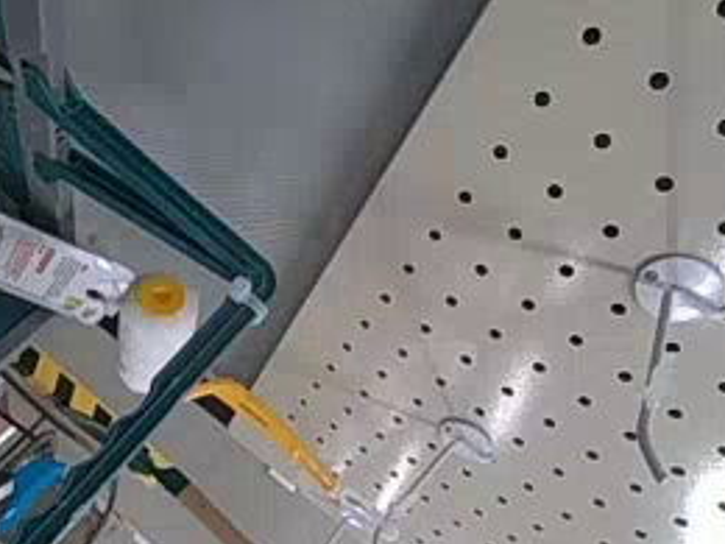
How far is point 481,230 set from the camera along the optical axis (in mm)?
303

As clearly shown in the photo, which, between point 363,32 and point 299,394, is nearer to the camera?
point 363,32

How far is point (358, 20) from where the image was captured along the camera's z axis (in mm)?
304

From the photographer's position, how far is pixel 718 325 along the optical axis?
27.5 cm

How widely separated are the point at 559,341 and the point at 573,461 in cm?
9.0

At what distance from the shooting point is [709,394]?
0.296m

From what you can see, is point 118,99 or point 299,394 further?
point 299,394

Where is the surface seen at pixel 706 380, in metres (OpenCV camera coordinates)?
(0.156, 0.050, 0.293)

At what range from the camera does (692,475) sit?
12.88 inches

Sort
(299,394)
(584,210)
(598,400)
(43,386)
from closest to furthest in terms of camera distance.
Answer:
(584,210) < (598,400) < (299,394) < (43,386)

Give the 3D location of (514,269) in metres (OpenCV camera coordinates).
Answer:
(0.073, -0.001, 0.307)

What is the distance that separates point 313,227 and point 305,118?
75 mm

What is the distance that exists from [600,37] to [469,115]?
5.8 centimetres

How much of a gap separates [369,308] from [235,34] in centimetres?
17.6

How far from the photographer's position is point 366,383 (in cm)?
41.2

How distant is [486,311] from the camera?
1.081 feet

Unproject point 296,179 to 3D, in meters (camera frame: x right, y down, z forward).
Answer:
(-0.042, -0.058, 0.380)

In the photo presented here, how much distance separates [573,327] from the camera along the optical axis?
0.311 meters

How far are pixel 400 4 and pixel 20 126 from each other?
17.9 centimetres

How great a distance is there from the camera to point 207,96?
0.374m

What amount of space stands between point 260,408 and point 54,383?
7.266 feet

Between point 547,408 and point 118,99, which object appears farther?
point 118,99

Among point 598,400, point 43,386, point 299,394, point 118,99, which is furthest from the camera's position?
point 43,386
